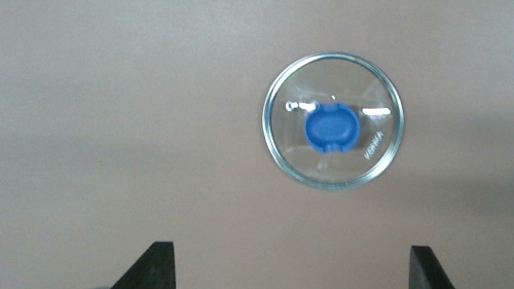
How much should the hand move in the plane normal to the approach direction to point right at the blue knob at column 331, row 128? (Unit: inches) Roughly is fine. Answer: 1 to the right, then 1 up
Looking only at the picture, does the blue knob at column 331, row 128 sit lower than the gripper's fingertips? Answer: no
